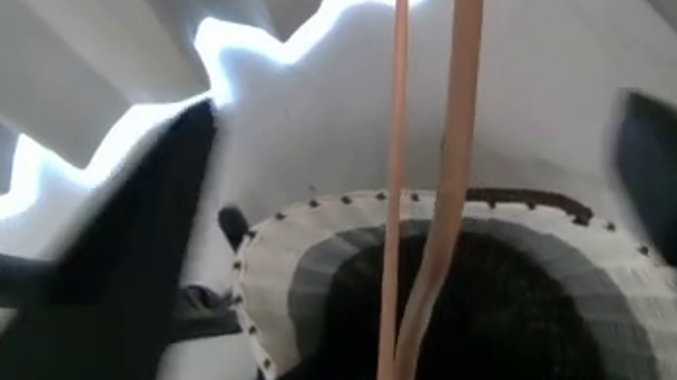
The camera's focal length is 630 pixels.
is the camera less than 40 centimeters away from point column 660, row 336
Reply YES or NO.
NO

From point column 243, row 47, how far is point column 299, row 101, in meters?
0.14 meters

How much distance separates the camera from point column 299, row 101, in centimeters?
110 centimeters

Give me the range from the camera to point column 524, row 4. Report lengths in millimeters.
1146 millimeters

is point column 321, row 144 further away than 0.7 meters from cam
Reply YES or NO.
YES

